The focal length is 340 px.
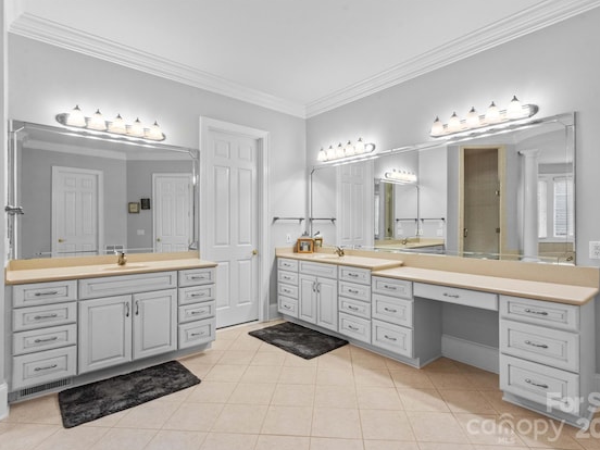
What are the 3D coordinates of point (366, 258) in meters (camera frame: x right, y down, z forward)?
(0.75, 0.37, 3.73)

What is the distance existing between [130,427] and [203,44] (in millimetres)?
2961

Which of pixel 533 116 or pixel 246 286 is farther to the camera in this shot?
pixel 246 286

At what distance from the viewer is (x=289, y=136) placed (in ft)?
14.5

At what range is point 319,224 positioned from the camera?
4.40 m

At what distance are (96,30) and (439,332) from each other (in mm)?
3935

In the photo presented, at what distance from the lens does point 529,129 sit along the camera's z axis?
2.50m

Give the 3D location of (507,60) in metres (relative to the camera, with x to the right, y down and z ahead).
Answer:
(1.65, -1.31, 2.61)

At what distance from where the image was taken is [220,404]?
228 centimetres

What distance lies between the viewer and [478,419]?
2056 millimetres

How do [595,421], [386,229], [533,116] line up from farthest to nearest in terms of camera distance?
1. [386,229]
2. [533,116]
3. [595,421]

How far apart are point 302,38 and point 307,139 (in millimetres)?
1797

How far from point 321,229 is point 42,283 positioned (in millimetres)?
2882

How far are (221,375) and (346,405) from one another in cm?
106

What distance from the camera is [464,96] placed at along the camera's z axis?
288 centimetres

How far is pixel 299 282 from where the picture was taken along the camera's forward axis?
3.89m

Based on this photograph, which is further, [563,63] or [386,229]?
[386,229]

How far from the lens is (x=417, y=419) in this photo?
2.06 meters

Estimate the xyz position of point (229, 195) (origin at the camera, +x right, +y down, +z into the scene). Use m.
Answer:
(-0.81, -0.35, 3.94)

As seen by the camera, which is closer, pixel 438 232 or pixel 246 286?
pixel 438 232

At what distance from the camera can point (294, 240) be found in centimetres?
446

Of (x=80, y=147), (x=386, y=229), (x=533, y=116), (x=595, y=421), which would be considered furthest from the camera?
(x=386, y=229)

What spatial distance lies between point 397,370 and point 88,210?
9.76 feet
